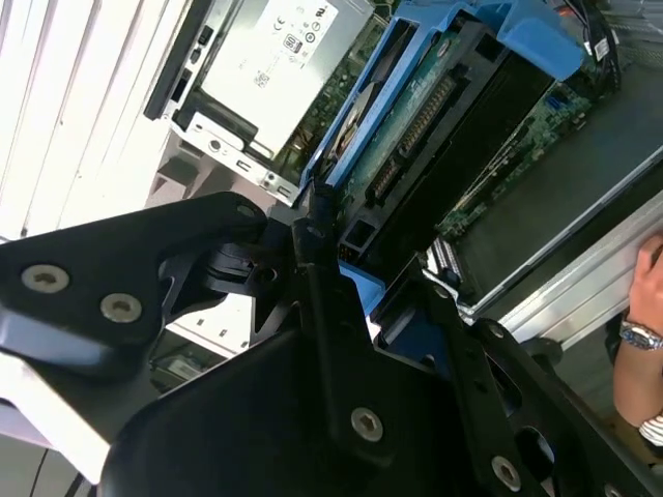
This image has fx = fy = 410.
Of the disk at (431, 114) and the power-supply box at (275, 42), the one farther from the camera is the power-supply box.
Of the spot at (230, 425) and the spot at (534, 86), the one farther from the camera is the spot at (534, 86).
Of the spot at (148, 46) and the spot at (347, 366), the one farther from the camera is the spot at (148, 46).
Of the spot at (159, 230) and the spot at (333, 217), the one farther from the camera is the spot at (333, 217).
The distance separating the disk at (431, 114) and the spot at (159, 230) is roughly 3.2 in.
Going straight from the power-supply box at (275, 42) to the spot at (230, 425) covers 11.3 in.
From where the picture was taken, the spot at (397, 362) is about 3.7 in away.
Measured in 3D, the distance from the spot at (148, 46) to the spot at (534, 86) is 17.8 in.
